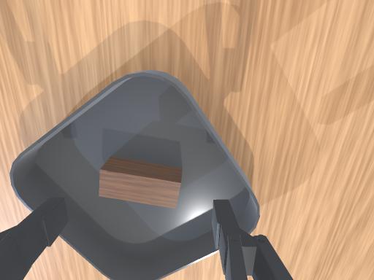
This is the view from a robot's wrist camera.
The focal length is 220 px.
Q1. dist the tray seen at (142, 136) to the block seen at (140, 181) (mm)? Roughly is fine.
A1. 39 mm

Q2. What's the z-distance of the spot at pixel (316, 203) from the camera (mm)? Roughly is fine.
A2. 212 mm

Q3. Estimate the real-world distance between the spot at pixel (47, 51) and the spot at pixel (37, 192). I need it in mm. Roughly is fine.
A3. 123 mm

Q4. Which is nearer to the camera, would you say: the spot at pixel (43, 178) or the block seen at (140, 181)?
A4. the block seen at (140, 181)

Q5. What's the range from the camera to the spot at pixel (82, 125) (mm)? Roughly is fine.
A5. 185 mm

Q6. What's the length of the vector from the spot at pixel (187, 168) to the spot at pixel (82, 125) (mm)? Roughly is fine.
A6. 99 mm

Q7. From the camera, how far is the spot at pixel (267, 42) (mm)? Roughly is fine.
A7. 161 mm

Q8. What depth does the camera see the tray seen at (142, 136) at (mm)? Roughly is fine.
A8. 188 mm

